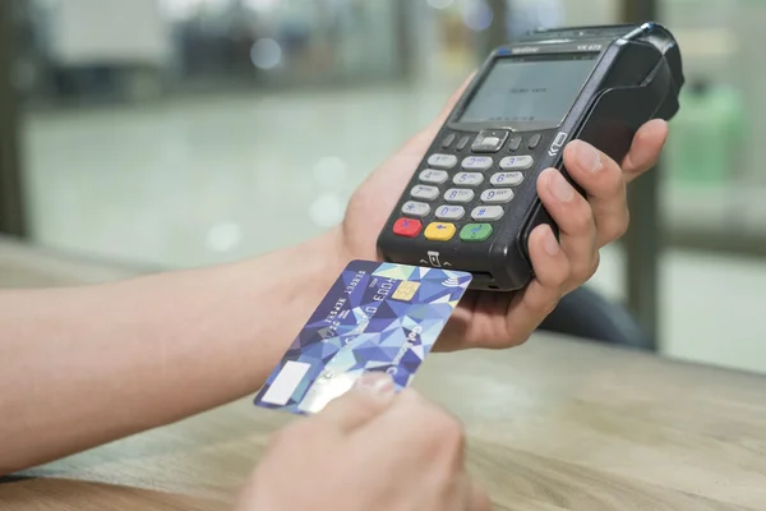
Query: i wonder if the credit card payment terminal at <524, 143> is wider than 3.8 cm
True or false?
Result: True
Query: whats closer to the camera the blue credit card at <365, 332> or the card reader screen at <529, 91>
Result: blue credit card
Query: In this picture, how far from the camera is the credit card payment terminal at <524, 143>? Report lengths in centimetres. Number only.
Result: 62.9
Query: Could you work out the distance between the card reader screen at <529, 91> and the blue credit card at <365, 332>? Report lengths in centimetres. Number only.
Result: 15.0
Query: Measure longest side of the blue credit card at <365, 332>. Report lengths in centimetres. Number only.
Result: 9.2
